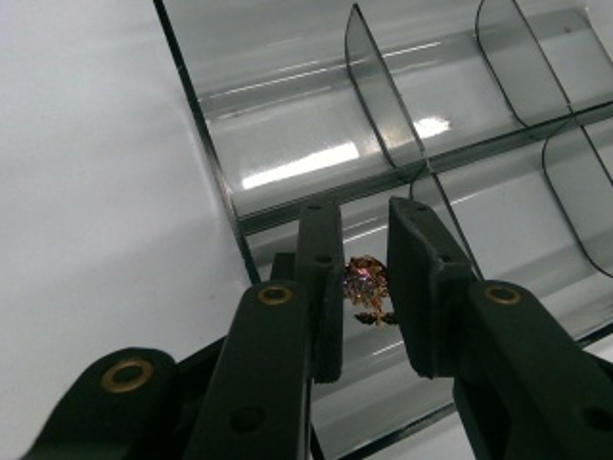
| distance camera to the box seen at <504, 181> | 15cm |
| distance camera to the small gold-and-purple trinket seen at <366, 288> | 10cm |
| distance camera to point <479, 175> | 15cm |
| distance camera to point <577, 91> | 17cm |
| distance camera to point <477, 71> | 16cm |
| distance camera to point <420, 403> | 13cm |
